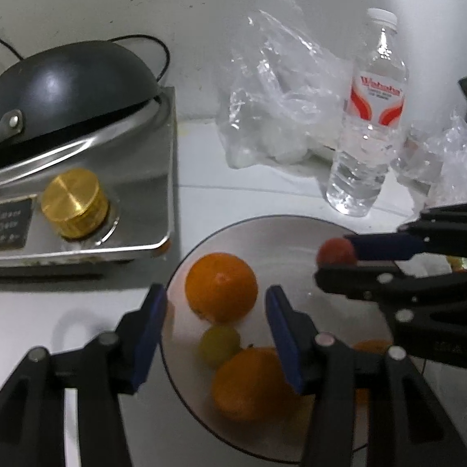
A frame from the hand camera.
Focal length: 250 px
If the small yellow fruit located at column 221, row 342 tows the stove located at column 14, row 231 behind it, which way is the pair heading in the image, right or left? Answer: right
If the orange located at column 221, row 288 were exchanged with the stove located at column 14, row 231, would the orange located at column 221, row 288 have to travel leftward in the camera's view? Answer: yes
